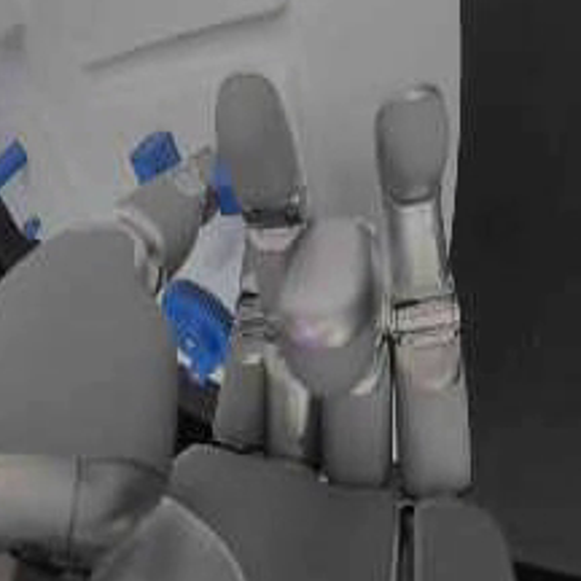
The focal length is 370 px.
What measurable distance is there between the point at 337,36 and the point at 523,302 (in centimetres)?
11.8

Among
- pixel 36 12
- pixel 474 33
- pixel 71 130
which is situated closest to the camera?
pixel 474 33

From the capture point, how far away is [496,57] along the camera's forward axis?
99 mm

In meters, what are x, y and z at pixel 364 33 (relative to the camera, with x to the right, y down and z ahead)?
(0.026, -0.064, 0.107)

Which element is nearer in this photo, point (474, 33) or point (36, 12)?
point (474, 33)

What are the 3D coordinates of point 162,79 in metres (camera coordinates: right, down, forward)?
(-0.052, -0.072, 0.139)

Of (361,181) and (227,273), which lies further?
(227,273)

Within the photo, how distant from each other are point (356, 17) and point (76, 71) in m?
0.141

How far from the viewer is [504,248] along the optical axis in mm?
139

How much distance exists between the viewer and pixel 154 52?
0.132 metres

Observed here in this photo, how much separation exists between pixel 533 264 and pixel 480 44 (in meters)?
0.075

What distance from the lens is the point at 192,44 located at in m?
0.125

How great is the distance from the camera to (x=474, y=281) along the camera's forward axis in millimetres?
153

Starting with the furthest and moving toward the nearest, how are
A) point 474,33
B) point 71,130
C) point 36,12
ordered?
point 71,130 → point 36,12 → point 474,33

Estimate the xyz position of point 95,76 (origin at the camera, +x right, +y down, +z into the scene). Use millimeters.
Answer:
(-94, -85, 151)

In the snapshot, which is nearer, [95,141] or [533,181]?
[533,181]

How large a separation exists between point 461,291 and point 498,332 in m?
0.029

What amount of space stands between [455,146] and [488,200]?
0.022 metres

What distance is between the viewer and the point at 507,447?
21.7 centimetres

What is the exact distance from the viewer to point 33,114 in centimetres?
18.3

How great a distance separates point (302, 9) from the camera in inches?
4.22

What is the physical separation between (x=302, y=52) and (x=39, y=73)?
0.162 meters

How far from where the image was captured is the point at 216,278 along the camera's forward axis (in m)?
0.218
